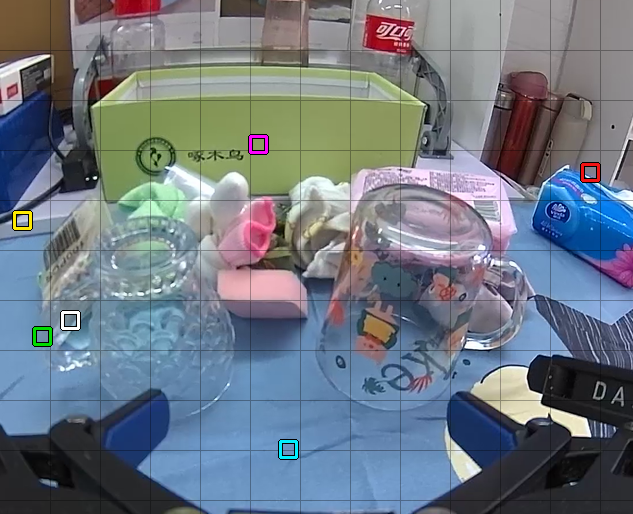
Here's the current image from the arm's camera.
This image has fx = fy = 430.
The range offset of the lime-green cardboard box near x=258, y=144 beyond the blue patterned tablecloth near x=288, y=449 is six inches.
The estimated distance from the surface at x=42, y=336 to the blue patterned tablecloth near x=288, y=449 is six inches.
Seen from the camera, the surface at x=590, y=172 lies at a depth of twenty-six inches.
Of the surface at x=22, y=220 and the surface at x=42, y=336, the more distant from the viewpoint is the surface at x=22, y=220.
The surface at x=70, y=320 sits seven inches from the camera.
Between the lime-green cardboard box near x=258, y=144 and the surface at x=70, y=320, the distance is eight inches.
